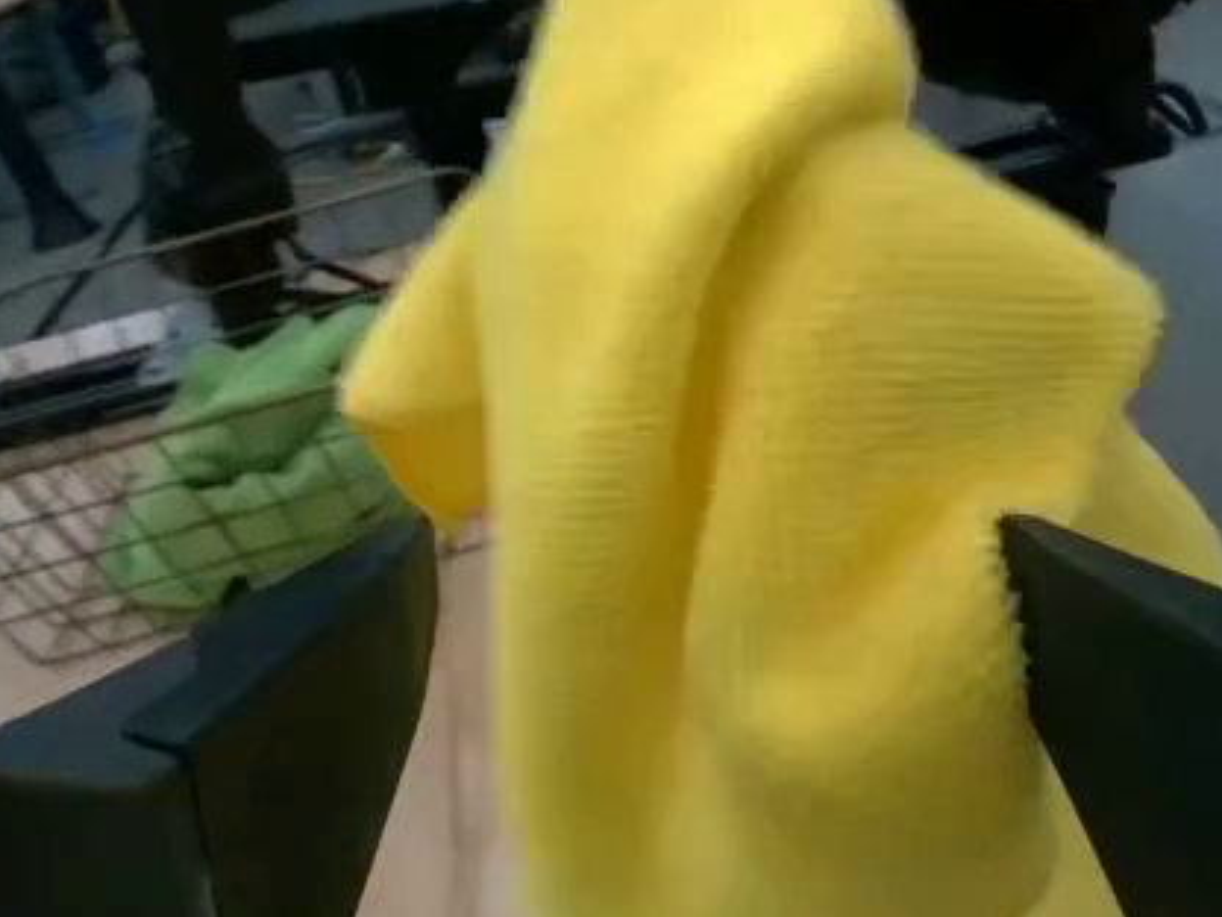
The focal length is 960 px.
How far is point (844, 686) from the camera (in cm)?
10.2
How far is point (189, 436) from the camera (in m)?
0.43
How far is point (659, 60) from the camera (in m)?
0.12
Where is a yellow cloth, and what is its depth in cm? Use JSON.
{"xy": [750, 351], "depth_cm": 10.5}
